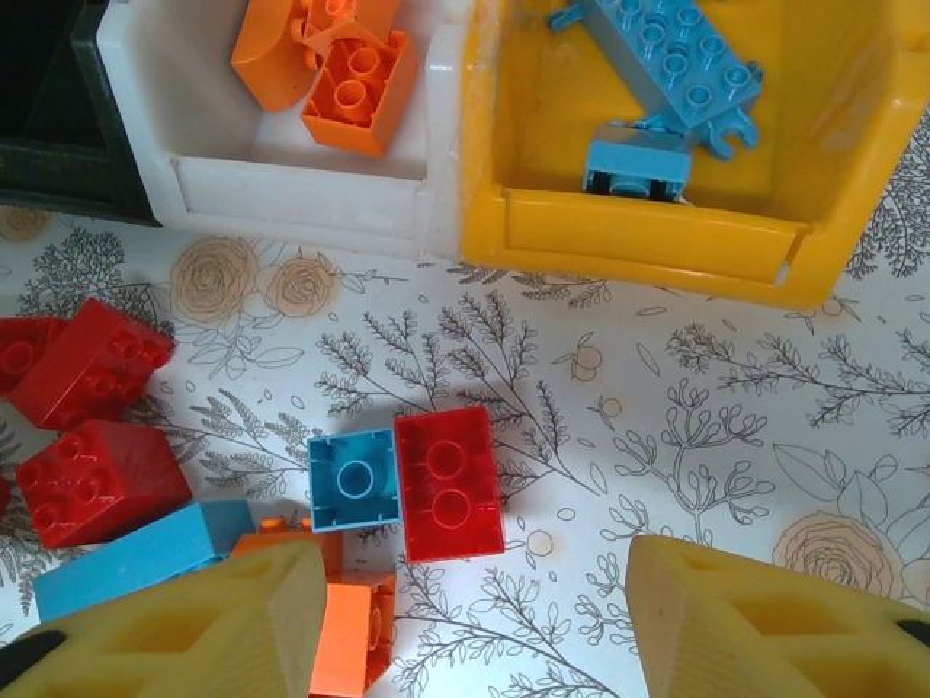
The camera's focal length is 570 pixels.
Is the separation between the small blue lego @ x=353, y=466 and the tool tip below 6.2cm?
Options: No | Yes
Answer: No
How far is the red lego @ x=95, y=370 beyond where the jaws currently end, along the gripper axis?
Options: 5.9cm | 11.6cm
Answer: 11.6cm
In the gripper's camera frame: up or down to point at the yellow bin @ x=770, y=231?
Options: down | up
Answer: up
Is the red lego @ x=95, y=370 on the left or right of the gripper as seen in the photo?
Options: right | left
Answer: left
Give me the fingertip distance to the red block @ x=454, y=516.
Options: 4.4cm | 9.4cm
Answer: 9.4cm
Is the tool tip left of the yellow bin @ x=770, y=231?
Options: Yes | No
Answer: Yes
How far forward, along the gripper's axis, is the yellow bin @ x=770, y=231 from the tips of the jaws?
Options: 14.2cm | 10.1cm
Answer: 10.1cm
